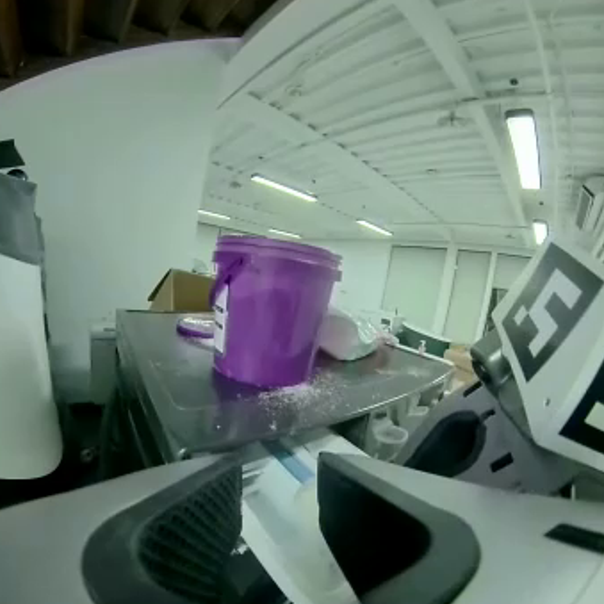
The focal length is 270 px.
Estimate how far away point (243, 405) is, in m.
0.258
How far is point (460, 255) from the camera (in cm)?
498.4
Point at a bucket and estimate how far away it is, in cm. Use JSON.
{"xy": [269, 293], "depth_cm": 28.4}
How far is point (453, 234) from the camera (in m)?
4.665
